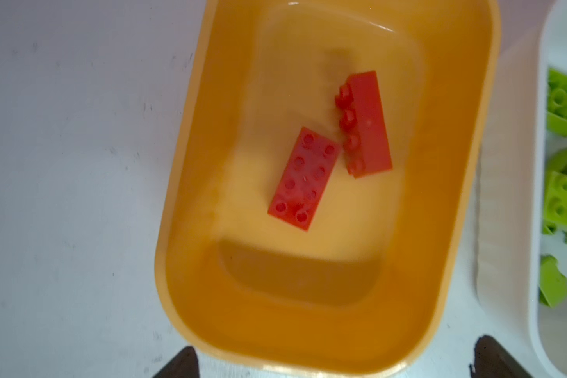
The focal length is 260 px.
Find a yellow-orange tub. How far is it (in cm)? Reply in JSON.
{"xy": [197, 227], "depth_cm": 17.0}
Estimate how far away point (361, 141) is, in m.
0.18
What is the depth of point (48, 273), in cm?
19.3
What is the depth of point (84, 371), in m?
0.20
